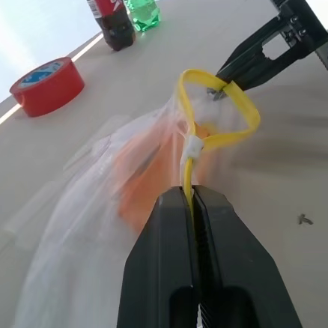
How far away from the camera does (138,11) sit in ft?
1.931

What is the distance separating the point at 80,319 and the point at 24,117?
1.369 ft

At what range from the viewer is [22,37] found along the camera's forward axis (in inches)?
31.16

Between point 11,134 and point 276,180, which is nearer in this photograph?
point 276,180

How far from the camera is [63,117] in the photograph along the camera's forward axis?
43.2cm

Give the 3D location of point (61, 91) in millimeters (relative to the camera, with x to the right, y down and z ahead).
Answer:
(-163, -115, 471)

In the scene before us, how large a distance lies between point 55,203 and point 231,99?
0.585 feet

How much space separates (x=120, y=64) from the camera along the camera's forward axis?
0.521 m

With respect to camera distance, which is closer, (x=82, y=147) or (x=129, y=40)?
(x=82, y=147)

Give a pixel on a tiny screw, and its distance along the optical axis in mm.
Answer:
(305, 219), 166 mm

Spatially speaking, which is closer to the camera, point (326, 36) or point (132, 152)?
point (326, 36)

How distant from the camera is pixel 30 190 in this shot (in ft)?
1.003

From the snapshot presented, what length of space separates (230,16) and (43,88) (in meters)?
0.322

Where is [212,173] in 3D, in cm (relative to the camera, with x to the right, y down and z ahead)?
(3.6, 0.7, 22.1)

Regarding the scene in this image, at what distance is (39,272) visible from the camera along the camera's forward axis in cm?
21.0

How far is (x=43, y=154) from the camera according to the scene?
36.1 cm

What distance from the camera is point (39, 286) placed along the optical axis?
20.0cm

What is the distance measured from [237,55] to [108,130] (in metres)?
0.178
